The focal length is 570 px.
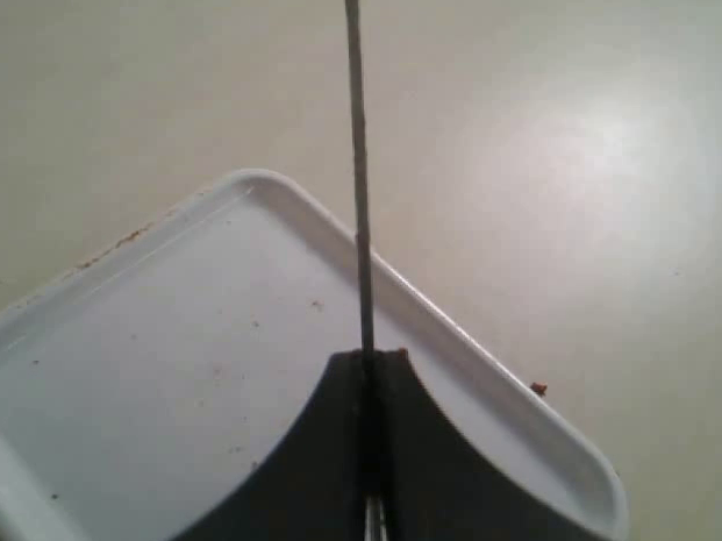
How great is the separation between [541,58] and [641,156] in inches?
4.47

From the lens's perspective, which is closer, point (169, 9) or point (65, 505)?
point (65, 505)

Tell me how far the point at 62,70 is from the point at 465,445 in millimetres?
346

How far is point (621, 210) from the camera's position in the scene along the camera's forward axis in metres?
0.388

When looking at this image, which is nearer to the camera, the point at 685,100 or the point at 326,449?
the point at 326,449

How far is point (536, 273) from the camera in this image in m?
0.341

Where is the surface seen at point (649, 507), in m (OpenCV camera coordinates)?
(0.138, 0.113, 0.283)

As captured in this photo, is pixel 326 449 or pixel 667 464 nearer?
pixel 326 449

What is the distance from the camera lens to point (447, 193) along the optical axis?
0.358 metres

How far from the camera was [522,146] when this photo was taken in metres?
0.399

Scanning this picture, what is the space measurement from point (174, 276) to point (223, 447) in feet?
0.282

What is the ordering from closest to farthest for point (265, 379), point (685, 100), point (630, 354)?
1. point (265, 379)
2. point (630, 354)
3. point (685, 100)

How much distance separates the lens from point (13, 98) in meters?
0.316

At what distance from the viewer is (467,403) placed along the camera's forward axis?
28.6 cm

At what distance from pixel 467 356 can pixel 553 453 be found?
0.059 meters

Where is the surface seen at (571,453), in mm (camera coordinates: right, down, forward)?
(100, 87, 281)

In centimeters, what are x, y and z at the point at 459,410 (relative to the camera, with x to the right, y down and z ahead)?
(4.8, 6.7, 28.2)

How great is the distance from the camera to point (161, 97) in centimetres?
34.2

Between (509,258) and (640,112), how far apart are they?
20.9cm

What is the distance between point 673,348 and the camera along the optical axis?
336mm

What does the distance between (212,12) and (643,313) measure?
34.4cm

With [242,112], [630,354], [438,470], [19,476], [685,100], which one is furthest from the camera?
[685,100]

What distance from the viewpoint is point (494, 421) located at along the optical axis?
0.931 feet
